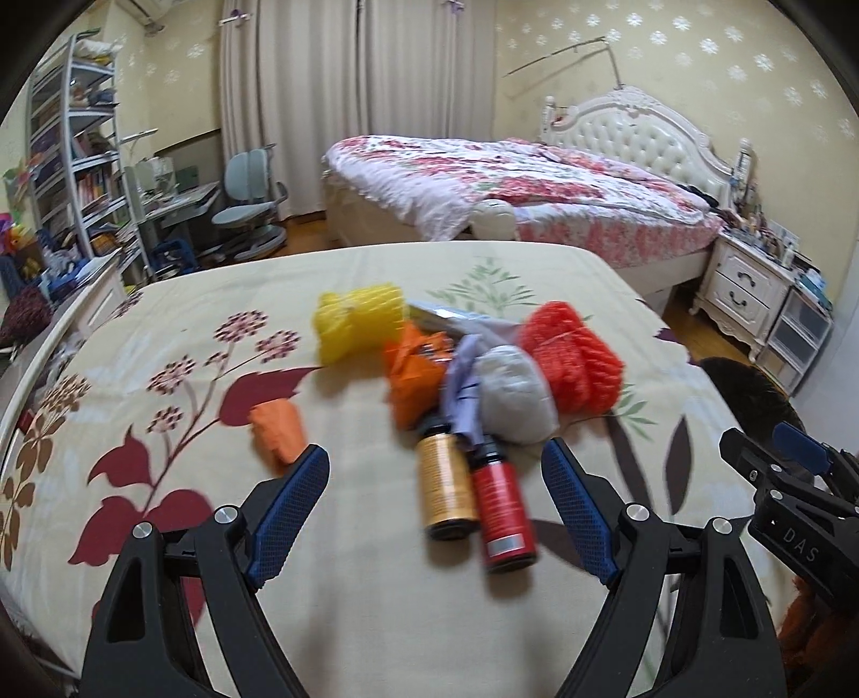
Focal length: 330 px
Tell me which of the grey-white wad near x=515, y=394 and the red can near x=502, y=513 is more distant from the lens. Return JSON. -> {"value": "grey-white wad"}
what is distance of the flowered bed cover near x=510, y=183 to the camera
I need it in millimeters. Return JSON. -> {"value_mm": 705}
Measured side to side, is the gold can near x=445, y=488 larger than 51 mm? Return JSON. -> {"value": false}
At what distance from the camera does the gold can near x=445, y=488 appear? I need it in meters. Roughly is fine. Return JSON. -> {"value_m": 0.14}
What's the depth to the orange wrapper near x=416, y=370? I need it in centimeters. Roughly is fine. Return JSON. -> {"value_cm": 18}
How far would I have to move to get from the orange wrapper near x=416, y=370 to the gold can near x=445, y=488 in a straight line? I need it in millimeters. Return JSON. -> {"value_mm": 67}
